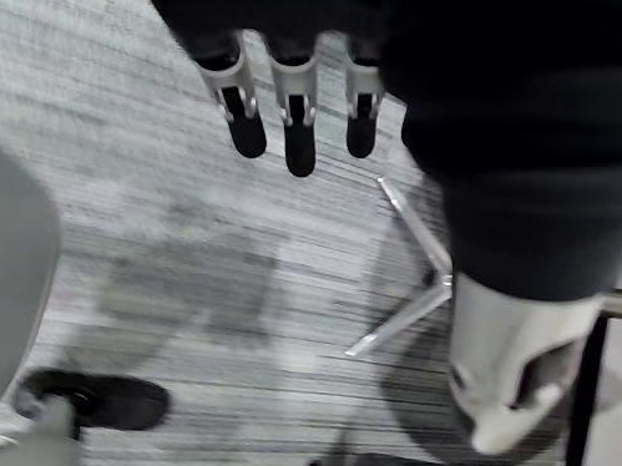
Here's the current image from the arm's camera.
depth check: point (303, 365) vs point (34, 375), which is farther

Point (303, 365).

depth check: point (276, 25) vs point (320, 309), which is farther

Point (320, 309).

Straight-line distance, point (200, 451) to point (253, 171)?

16.8 in.

